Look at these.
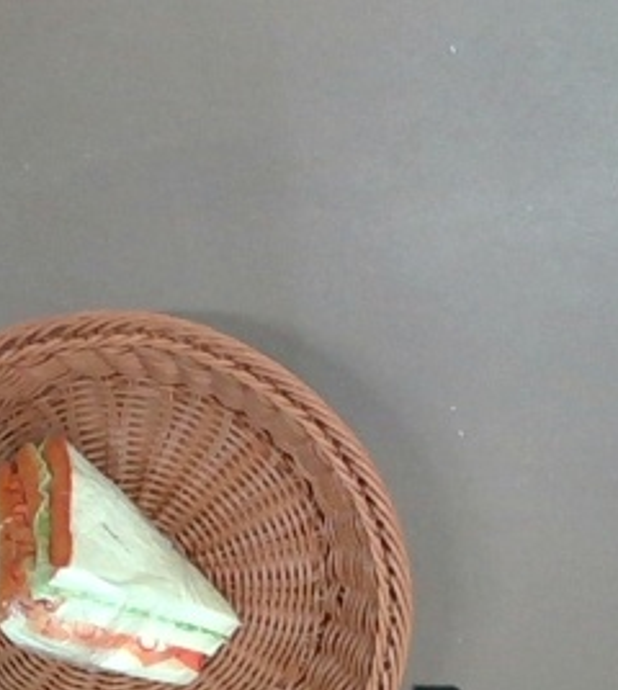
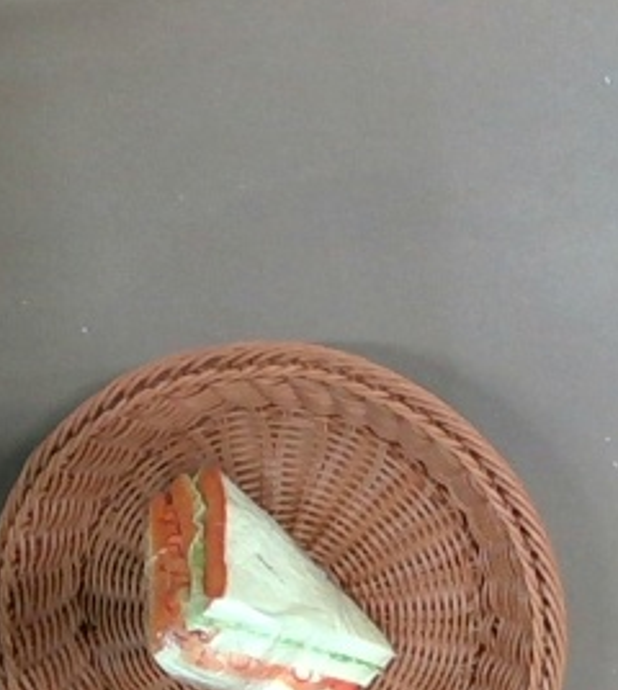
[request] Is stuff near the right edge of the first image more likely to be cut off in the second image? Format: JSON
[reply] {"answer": "yes"}
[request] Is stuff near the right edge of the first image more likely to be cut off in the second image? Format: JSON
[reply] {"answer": "yes"}
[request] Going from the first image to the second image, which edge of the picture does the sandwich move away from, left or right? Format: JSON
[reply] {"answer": "left"}
